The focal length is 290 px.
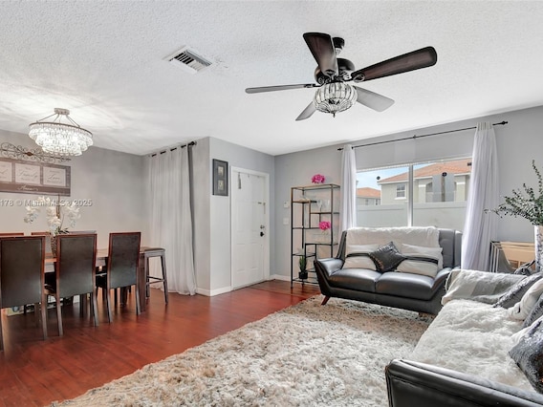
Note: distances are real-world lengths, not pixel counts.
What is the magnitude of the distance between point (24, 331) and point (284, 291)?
10.5ft

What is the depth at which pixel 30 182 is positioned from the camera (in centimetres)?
432

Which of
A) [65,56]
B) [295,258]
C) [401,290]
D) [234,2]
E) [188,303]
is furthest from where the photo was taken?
[295,258]

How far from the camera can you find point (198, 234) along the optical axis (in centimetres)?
461

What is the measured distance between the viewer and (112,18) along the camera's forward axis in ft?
6.03

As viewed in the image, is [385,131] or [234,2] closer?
[234,2]

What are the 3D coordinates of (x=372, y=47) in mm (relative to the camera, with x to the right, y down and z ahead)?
(753, -1165, 2148)

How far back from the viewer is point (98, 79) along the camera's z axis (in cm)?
262

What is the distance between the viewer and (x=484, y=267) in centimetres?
341

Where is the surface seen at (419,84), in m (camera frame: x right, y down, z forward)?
(1.40, -1.13, 2.73)

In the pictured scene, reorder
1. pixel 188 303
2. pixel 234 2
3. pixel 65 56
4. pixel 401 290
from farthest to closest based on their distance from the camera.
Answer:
pixel 188 303, pixel 401 290, pixel 65 56, pixel 234 2

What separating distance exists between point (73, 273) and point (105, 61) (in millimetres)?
2203

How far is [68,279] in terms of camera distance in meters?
3.11

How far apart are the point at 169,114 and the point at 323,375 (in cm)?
316

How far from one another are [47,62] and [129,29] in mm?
939

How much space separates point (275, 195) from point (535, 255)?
3.93m

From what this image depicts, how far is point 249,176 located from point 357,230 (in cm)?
220

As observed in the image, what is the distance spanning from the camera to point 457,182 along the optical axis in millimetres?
3888

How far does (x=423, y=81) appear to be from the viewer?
8.77ft

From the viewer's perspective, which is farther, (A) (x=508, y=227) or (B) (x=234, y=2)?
(A) (x=508, y=227)

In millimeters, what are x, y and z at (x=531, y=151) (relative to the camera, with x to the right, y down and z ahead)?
(3015, -605, 3321)

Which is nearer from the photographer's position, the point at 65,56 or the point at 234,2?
the point at 234,2

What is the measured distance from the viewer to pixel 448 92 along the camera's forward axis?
2.90 meters
